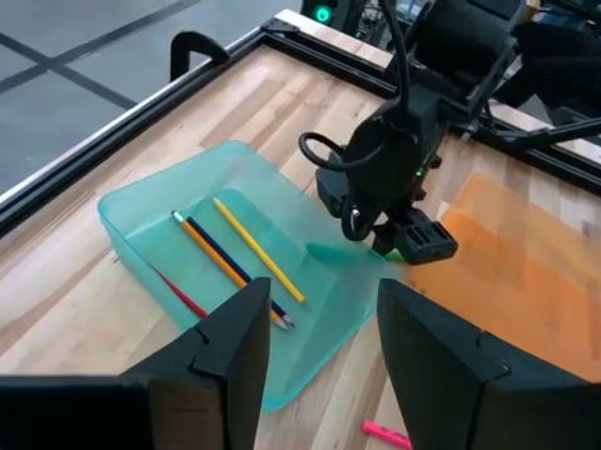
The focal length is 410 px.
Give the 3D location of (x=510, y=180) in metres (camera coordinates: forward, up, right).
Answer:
(0.686, 0.075, 0.354)

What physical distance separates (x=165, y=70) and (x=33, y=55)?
0.627 m

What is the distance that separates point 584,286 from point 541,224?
105 millimetres

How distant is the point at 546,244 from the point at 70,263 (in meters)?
0.593

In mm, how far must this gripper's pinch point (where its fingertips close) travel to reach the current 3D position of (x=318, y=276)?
358

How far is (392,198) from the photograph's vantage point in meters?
0.342

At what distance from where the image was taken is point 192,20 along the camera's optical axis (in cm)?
255.2

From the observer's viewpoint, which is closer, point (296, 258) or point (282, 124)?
point (296, 258)

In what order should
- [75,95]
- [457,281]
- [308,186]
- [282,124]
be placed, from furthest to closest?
[75,95]
[282,124]
[308,186]
[457,281]

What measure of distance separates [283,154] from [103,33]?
2.187 m

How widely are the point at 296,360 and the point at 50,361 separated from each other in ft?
0.717

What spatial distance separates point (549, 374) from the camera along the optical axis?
0.061 meters

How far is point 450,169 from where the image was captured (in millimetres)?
664

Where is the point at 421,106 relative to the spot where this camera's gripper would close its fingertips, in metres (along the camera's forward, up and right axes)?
(0.199, 0.110, 0.083)

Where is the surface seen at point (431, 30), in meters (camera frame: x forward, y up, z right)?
(0.328, 0.157, 0.106)

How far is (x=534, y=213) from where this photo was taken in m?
0.546

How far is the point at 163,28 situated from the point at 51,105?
95.6 cm

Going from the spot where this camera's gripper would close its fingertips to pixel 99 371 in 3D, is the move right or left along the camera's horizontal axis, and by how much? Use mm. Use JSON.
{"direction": "left", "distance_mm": 184}

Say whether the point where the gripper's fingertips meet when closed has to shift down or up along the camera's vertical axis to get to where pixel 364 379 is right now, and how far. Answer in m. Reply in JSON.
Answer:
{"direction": "down", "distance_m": 0.133}

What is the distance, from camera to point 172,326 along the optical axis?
0.389 metres

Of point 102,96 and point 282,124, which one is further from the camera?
point 102,96

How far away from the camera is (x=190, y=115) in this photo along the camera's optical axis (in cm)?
59.5

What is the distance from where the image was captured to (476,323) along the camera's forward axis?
47.5cm

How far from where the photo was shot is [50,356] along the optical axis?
34.6 cm

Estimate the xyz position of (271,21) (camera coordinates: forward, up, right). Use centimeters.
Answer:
(80.6, 40.5, -5.9)

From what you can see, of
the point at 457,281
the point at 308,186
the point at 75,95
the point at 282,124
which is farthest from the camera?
the point at 75,95

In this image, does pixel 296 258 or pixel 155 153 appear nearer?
pixel 296 258
